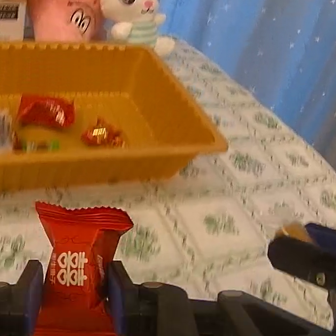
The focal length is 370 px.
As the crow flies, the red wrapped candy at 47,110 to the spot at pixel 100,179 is 10cm.
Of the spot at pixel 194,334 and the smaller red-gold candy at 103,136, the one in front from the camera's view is the spot at pixel 194,334.
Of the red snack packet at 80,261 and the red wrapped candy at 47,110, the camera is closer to the red snack packet.
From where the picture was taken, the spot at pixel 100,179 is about 35cm away.
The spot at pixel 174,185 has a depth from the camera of 39cm.
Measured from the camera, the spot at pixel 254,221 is 39cm away.
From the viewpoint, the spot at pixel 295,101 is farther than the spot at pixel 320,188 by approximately 62cm.
